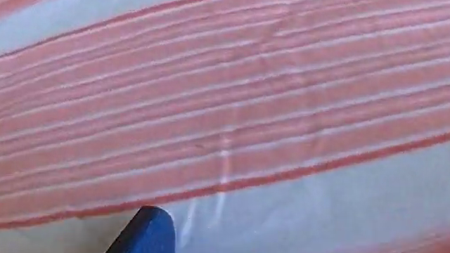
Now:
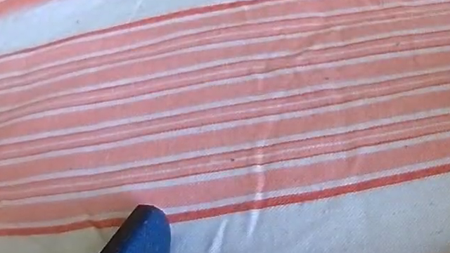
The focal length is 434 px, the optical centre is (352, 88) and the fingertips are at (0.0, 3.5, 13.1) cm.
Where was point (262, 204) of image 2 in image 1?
[228, 187]
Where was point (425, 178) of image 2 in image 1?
[388, 157]
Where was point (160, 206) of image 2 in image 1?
[135, 193]
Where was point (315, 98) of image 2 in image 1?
[280, 82]
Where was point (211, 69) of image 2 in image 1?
[182, 60]
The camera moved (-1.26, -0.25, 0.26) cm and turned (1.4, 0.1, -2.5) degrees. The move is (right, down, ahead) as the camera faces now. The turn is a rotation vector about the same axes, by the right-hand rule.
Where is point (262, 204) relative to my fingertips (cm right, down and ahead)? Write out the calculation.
In image 1: (228, 187)
Lens distortion: small
Without the rotation = (228, 187) rotated by (-1.4, -0.1, 2.5) degrees = (222, 193)
Shift in x = 222 - 262 = -40 px
Pixels from centre = 222 - 352 = -130 px
Depth = (focal length * move right - pixels from centre * move ahead) / shift = (434 * (-1.26) - (-130) * 0.26) / (-40) = (-546.84 - (-33.8)) / (-40) = -513.04 / (-40) = 12.8 cm
Right of the camera ~ -2.8 cm
Down from the camera ~ 3.6 cm
From the fingertips = (right, down, depth) - fingertips = (-2.8, 3.6, 12.8) - (0.0, 3.5, 13.1) = (-2.8, 0.1, -0.3) cm
Would closing now pinch that exact spot? maybe
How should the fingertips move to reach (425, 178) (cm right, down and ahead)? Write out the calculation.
In image 1: (388, 157)
Lens distortion: small
Without the rotation = (388, 157) rotated by (-1.4, -0.1, 2.5) degrees = (384, 169)
Shift in x = 384 - 425 = -41 px
Pixels from centre = 384 - 352 = 32 px
Depth = (focal length * move right - pixels from centre * move ahead) / shift = (434 * (-1.26) - 32 * 0.26) / (-41) = (-546.84 - 8.32) / (-41) = -555.16 / (-41) = 13.5 cm
Right of the camera = (x - centre x) * depth / focal length = (425 - 352) * 13.5 / 434 = 2.3 cm
Down from the camera = (y - centre y) * depth / focal length = (178 - 88) * 13.5 / 434 = 2.8 cm
From the fingertips = (right, down, depth) - fingertips = (2.3, 2.8, 13.5) - (0.0, 3.5, 13.1) = (2.3, -0.7, 0.4) cm
Would closing now pinch that exact spot? maybe
